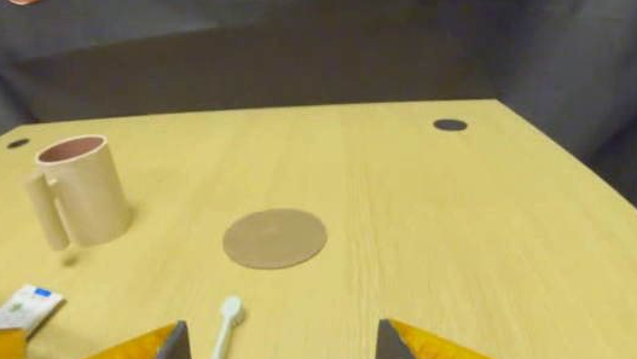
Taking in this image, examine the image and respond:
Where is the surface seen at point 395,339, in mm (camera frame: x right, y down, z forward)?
(30, 68, 133)

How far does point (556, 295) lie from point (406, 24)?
21.63 inches

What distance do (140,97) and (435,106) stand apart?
596 mm

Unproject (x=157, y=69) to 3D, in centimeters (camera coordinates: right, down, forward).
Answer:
(-32.3, -25.0, 70.4)

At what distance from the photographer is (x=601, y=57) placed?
21.65 inches

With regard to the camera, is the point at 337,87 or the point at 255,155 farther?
the point at 337,87

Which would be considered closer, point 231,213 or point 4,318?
point 4,318

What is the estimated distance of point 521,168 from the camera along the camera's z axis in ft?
1.386

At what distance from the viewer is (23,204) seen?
0.414m

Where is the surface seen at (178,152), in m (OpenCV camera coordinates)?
(-0.210, -0.044, 0.553)

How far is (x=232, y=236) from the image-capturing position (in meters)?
0.348

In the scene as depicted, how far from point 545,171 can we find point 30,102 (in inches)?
42.69

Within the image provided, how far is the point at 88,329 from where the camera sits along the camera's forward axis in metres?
0.232

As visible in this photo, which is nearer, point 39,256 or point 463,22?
point 39,256

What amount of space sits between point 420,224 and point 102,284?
0.289 metres

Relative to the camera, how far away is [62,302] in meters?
0.256

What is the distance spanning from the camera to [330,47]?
65.3 cm

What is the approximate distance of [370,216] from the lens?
365 mm

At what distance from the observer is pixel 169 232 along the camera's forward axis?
357 millimetres

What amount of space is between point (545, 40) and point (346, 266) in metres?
0.595

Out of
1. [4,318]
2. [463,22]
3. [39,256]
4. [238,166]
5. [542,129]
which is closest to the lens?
[4,318]

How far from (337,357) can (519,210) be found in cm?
24.1

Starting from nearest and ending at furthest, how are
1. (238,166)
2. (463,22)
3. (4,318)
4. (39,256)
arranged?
(4,318) → (39,256) → (238,166) → (463,22)
